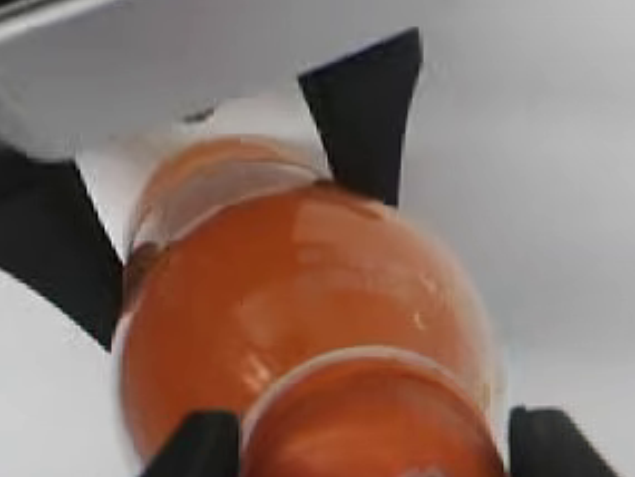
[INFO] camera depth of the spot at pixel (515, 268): 35.3cm
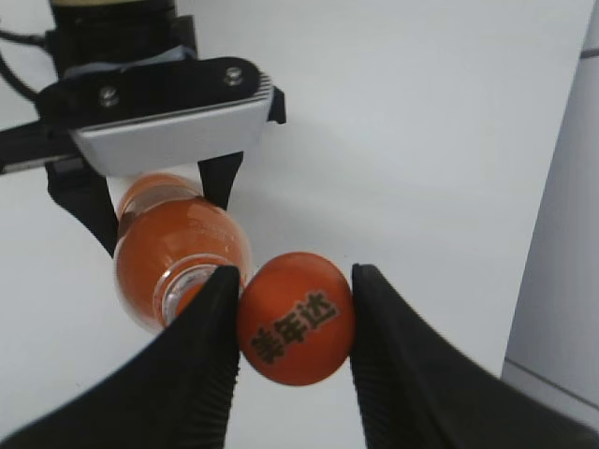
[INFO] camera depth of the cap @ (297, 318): 10.4cm
